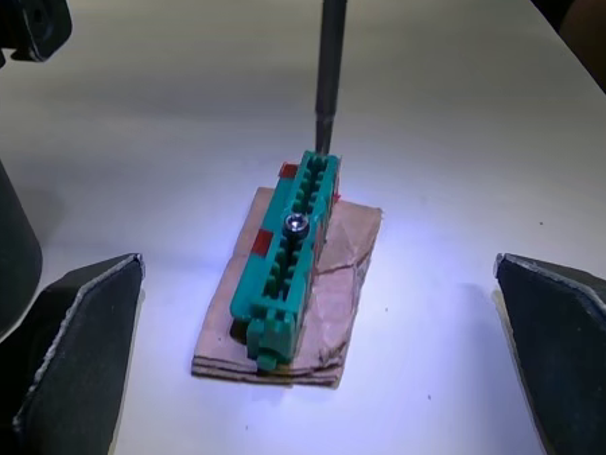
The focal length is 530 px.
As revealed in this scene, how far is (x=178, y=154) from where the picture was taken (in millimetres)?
142

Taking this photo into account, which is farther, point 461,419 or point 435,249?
point 435,249

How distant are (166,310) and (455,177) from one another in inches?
3.18

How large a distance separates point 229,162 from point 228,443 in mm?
75

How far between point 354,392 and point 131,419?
0.132ft

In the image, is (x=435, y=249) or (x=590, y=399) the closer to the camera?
(x=590, y=399)

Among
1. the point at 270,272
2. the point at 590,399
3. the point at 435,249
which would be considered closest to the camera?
the point at 590,399

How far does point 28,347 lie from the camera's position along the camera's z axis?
6.3 cm

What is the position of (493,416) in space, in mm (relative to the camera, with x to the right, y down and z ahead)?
(34, 33, 94)

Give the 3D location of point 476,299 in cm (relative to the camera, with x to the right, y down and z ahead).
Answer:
(3.6, 1.5, 11.2)

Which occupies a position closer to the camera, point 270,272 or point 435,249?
point 270,272

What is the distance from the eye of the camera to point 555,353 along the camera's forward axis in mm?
82

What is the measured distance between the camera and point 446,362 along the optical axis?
10.1cm

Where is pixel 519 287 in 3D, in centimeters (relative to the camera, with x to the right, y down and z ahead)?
(3.8, 1.1, 9.4)

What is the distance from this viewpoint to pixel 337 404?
95mm

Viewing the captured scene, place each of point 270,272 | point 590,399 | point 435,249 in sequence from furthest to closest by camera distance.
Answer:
point 435,249 > point 270,272 > point 590,399

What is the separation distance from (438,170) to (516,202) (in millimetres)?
21

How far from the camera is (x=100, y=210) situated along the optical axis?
4.93 inches

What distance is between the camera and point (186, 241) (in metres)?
0.121

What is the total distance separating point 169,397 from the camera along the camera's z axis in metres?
0.095

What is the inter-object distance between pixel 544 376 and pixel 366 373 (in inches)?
1.21

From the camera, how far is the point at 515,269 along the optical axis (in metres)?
0.096
